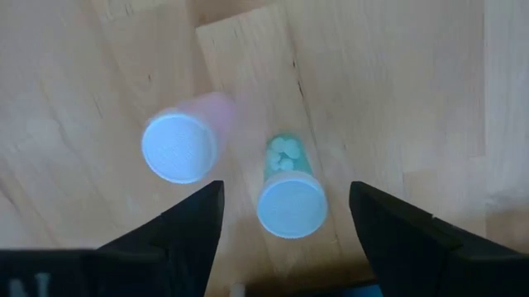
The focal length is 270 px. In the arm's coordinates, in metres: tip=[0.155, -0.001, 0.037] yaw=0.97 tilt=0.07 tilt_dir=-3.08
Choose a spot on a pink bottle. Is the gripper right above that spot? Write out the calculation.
Pink bottle: pixel (183, 144)
Going straight down, the gripper lands at: (288, 192)
Offset right in the picture ≈ -0.037 m
Offset up in the picture ≈ 0.023 m
Picture right, in the arm's axes = (cos(yaw), sin(yaw)) = (cos(0.97), sin(0.97)) = (0.565, 0.825)
Picture up, in the arm's axes = (-sin(yaw), cos(yaw)) = (-0.825, 0.565)
Move = offset right * picture right + offset up * picture up = -0.037 * (0.565, 0.825) + 0.023 * (-0.825, 0.565) = (-0.040, -0.018) m
New position = tip + move = (0.155, -0.001) + (-0.040, -0.018) = (0.115, -0.019) m
Length of the move = sqrt((-0.040)^2 + (-0.018)^2) = 0.044 m
Lined up (within 0.02 m)? 0.044 >= 0.02, so no
